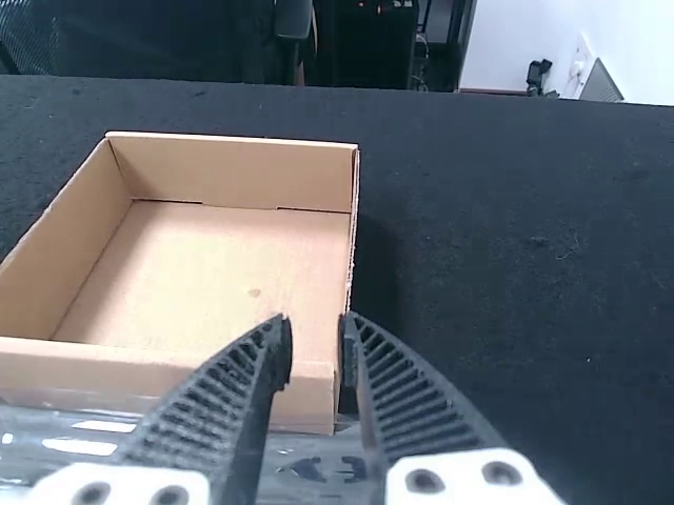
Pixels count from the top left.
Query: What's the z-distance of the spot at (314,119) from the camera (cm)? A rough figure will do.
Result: 39 cm
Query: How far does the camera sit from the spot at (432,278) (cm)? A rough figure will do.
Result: 27 cm
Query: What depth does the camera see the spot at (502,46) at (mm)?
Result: 1567 mm
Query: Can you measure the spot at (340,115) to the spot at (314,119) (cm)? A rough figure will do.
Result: 2 cm
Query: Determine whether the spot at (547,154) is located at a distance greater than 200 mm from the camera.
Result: yes
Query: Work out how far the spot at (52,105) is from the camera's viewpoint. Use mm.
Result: 408 mm
